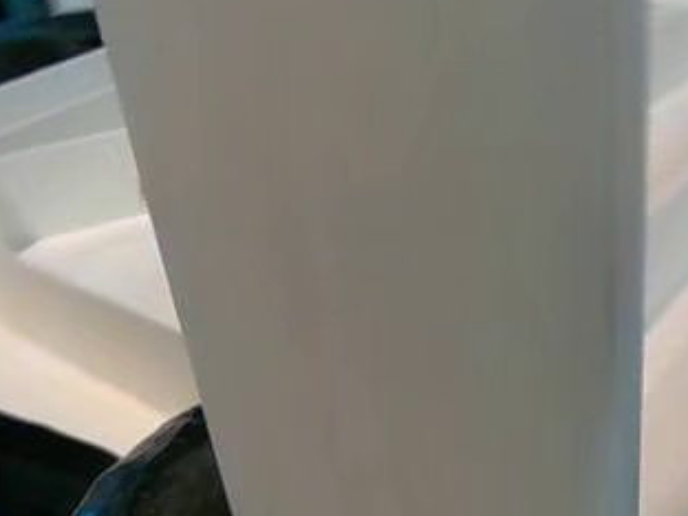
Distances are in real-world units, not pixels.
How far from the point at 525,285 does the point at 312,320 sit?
0.047 feet

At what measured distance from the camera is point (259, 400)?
6.3 centimetres

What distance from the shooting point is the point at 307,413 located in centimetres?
6.2

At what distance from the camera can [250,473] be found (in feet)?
0.217

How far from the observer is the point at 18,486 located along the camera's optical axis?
0.160 metres

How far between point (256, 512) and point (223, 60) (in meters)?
0.033

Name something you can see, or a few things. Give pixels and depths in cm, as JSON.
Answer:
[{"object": "upright leg", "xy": [411, 265], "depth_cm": 5.7}]

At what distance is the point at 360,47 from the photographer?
5.5cm

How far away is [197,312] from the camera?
2.45 inches

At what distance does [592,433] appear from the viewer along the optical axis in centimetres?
6.3

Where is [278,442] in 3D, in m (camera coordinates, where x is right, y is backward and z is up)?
(-0.004, -0.064, -0.013)

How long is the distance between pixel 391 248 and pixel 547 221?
0.034ft

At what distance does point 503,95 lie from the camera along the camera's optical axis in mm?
55

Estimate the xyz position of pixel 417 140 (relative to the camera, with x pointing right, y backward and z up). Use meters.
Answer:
(0.005, -0.056, 0.007)
